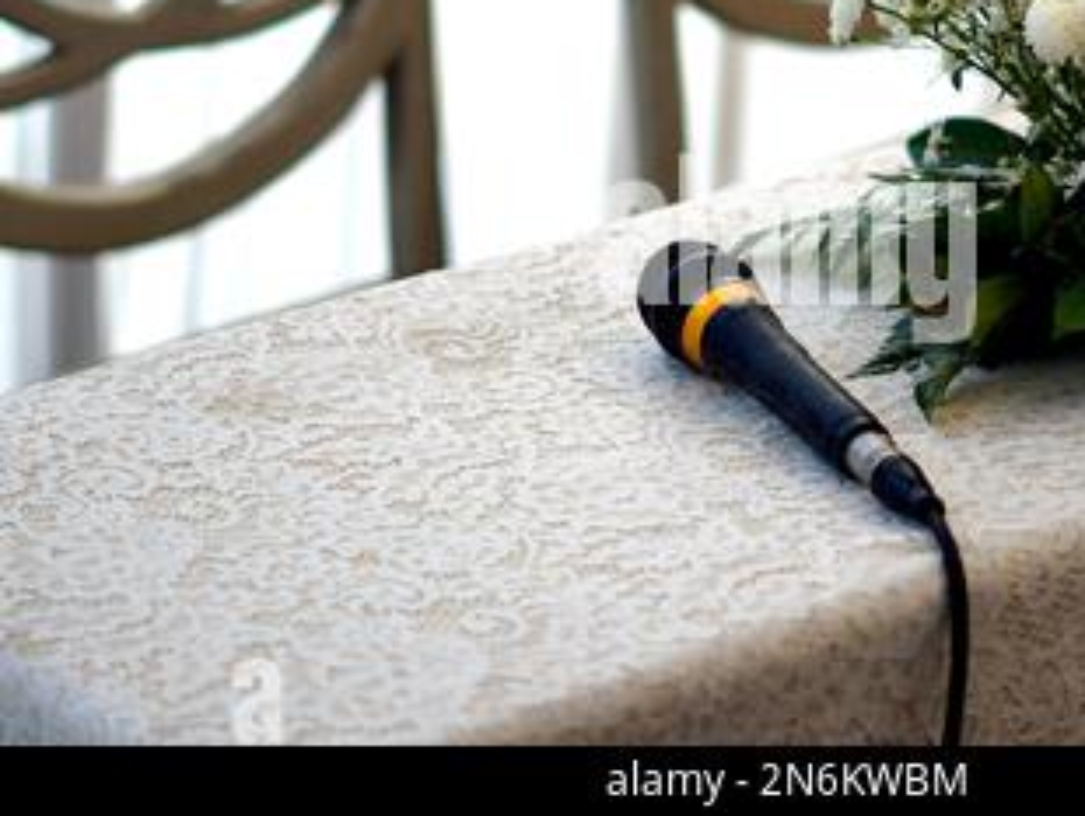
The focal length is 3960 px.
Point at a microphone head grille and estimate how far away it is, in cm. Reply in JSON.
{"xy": [684, 285], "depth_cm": 216.5}
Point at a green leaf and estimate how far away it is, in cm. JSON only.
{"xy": [964, 145], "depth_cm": 227.4}
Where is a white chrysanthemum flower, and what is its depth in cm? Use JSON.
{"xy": [1072, 26], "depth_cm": 206.9}
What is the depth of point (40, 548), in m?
1.973
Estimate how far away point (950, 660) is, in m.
1.922
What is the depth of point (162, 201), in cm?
290.5
